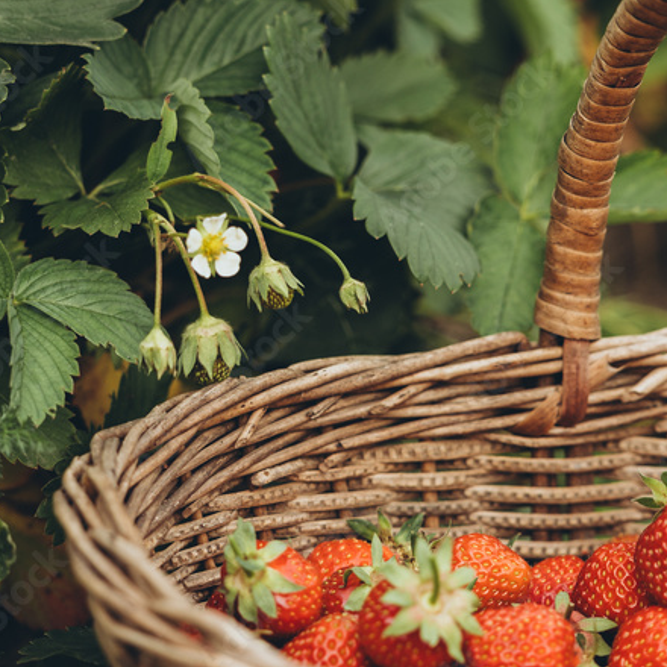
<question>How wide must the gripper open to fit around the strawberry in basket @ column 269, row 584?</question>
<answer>Looks like 2.5 cm.</answer>
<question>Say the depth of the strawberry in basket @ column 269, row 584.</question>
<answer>Its depth is about 37.1 cm.</answer>
